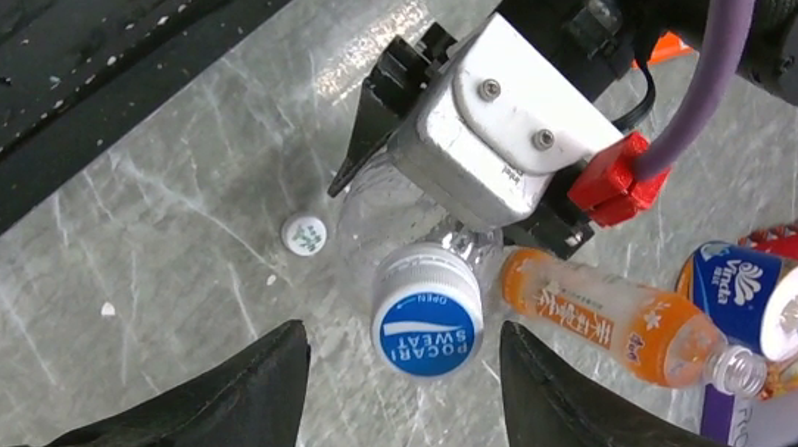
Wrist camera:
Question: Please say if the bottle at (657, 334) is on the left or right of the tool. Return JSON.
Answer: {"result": "right"}

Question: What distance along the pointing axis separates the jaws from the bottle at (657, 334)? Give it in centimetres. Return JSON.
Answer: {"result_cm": 12.4}

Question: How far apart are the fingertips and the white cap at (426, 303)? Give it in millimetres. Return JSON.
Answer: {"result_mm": 12}

